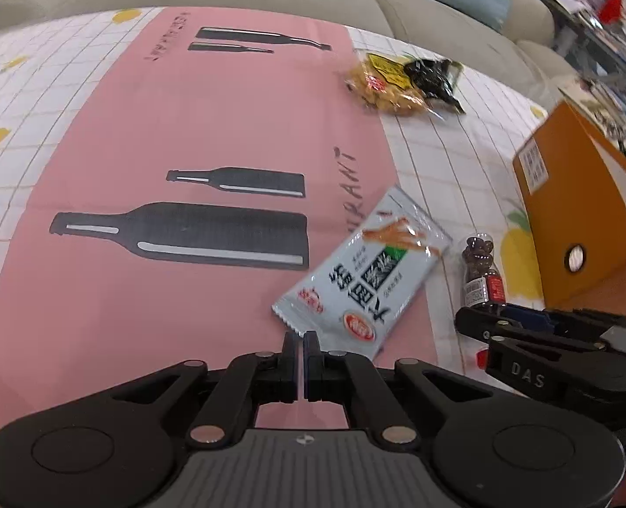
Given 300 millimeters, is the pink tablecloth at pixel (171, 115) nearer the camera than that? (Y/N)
Y
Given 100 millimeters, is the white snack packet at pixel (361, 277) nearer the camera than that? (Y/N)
N
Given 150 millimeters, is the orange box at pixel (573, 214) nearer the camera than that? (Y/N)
N
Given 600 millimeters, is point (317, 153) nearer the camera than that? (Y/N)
Y
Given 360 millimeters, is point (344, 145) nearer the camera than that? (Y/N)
Y
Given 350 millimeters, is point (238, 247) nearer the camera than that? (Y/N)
Y
